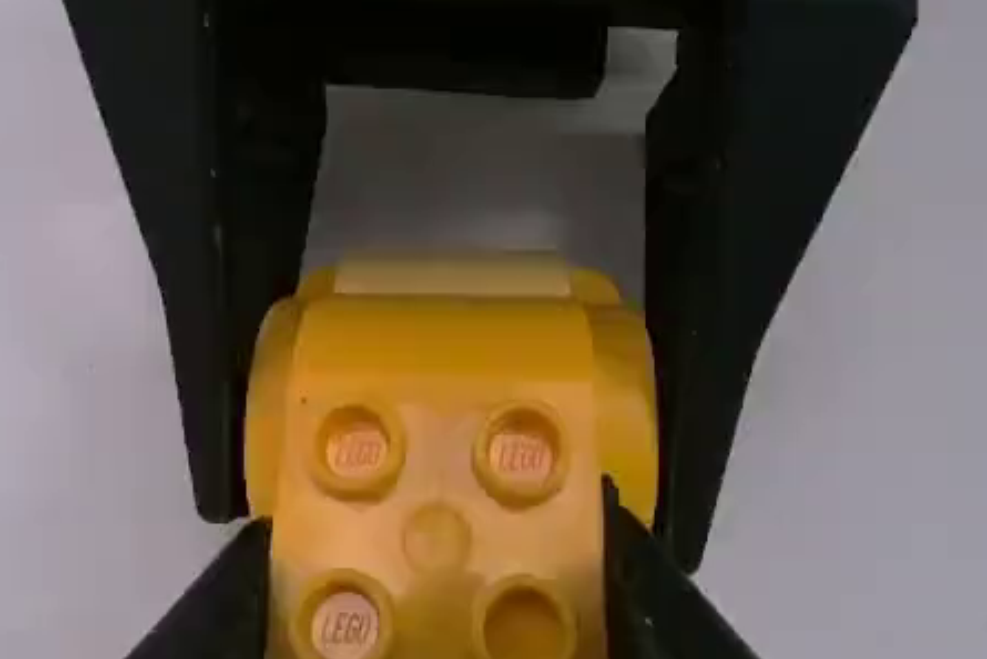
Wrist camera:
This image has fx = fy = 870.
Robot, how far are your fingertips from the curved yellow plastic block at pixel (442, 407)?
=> 0.8 in
